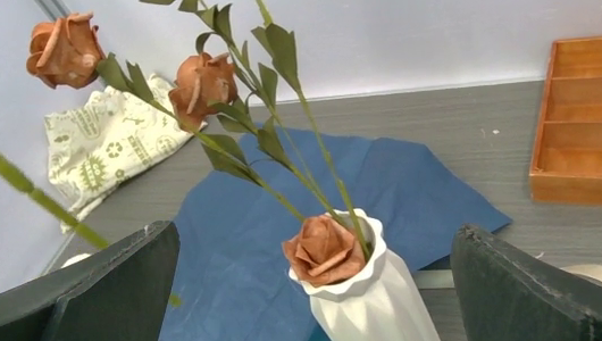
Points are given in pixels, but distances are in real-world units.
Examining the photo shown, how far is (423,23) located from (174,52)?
1.583 feet

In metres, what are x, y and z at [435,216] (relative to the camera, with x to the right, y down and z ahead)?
(0.155, 0.053, 0.559)

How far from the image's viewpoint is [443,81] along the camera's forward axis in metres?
0.795

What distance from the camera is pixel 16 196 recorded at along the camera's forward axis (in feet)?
2.964

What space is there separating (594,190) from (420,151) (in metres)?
0.200

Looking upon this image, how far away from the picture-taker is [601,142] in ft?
1.875

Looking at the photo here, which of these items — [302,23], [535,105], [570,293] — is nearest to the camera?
[570,293]

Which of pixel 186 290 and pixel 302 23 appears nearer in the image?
pixel 186 290

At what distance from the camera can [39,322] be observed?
0.262 feet

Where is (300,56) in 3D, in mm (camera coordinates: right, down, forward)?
(0, -199, 858)

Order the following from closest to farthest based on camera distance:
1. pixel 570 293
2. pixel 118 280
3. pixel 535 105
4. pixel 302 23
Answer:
pixel 570 293
pixel 118 280
pixel 535 105
pixel 302 23

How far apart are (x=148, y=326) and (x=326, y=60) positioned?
0.761 metres

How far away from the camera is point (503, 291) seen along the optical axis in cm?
10.6

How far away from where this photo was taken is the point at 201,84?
32.0cm

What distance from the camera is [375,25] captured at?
0.766 meters

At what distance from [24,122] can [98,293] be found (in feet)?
3.110

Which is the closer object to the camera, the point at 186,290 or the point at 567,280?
the point at 567,280

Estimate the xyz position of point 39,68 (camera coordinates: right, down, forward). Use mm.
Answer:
(-143, -56, 275)

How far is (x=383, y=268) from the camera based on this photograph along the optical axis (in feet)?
1.074

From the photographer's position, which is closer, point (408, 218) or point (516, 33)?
point (408, 218)

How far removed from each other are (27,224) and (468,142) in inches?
31.08

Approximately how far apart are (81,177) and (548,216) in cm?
77.2

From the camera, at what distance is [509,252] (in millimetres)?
112
